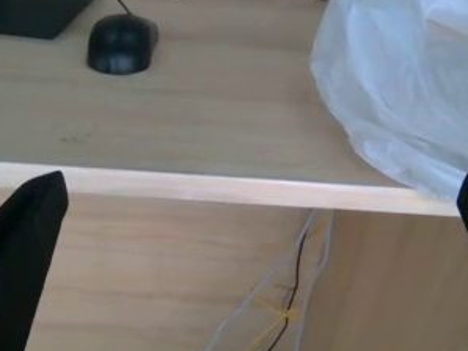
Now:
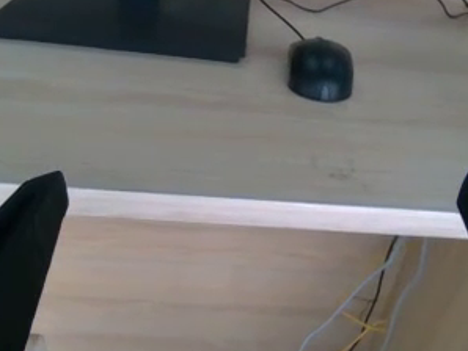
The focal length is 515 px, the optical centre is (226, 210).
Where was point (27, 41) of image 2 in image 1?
out of view
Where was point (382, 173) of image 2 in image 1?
[107, 136]
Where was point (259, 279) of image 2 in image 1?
[180, 267]
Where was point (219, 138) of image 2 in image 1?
out of view
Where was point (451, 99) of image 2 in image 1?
[253, 73]
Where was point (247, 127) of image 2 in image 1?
[4, 96]
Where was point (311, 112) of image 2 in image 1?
[89, 83]
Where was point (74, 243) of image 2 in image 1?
out of view
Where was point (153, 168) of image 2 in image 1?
out of view
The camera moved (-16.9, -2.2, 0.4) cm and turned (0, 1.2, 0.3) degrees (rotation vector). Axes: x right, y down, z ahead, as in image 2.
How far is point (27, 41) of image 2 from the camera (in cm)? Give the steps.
In image 1: out of view, so can't triangulate
Estimated depth ≈ 42.1 cm
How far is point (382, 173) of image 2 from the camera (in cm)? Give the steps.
In image 1: (107, 136)
Lens distortion: small
With the camera's turn undone = (107, 136) rotated by (0, -1.2, -0.3) degrees = (95, 136)
Parallax in x = 95 - 382 = -287 px
Pixels from centre = 95 - 226 = -131 px
Depth = (focal length * move right - pixels from centre * move ahead) / parallax = (515 * (-16.9) - (-131) * 0.4) / (-287) = (-8703.5 - (-52.4)) / (-287) = -8651.1 / (-287) = 30.1 cm
